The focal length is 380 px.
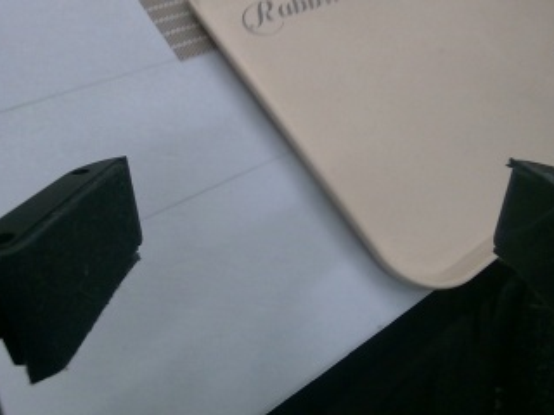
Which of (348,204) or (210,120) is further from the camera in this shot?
(210,120)

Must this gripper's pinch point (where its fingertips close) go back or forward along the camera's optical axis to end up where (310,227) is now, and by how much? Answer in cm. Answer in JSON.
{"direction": "forward", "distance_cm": 9.2}

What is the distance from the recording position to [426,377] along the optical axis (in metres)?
0.181

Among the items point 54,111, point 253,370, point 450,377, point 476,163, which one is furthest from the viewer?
point 476,163

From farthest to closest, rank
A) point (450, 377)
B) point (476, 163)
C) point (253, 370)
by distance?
1. point (476, 163)
2. point (450, 377)
3. point (253, 370)

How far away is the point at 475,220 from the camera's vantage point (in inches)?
8.34

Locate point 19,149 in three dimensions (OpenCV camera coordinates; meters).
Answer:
(-0.131, -0.030, 0.196)

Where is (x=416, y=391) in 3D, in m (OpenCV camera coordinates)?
(0.067, 0.089, 0.177)

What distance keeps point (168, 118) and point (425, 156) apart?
15.5cm

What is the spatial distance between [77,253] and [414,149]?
20.5 cm

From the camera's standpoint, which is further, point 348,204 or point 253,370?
point 348,204

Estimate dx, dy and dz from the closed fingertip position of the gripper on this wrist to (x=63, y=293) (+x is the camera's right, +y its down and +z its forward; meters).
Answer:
(-0.047, 0.020, -0.041)

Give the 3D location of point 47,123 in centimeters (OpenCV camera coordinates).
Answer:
(-12.2, -4.5, 20.5)

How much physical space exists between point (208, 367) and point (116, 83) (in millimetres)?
167

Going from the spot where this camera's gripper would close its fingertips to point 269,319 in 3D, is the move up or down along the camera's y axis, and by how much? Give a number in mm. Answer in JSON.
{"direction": "down", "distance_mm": 56}

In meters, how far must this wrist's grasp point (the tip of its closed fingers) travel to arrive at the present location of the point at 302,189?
0.102

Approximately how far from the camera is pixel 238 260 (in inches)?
7.31

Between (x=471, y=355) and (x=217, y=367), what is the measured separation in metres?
0.134

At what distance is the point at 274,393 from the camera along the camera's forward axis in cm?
16.1

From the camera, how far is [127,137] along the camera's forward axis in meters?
0.208

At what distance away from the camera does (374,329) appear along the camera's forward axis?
0.588 ft

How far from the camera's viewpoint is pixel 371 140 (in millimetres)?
227

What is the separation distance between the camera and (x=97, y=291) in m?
0.076

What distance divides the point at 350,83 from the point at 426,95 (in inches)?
2.12

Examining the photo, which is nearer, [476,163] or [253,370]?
[253,370]

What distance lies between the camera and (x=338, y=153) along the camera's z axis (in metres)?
0.220

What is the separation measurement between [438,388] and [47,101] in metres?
0.256
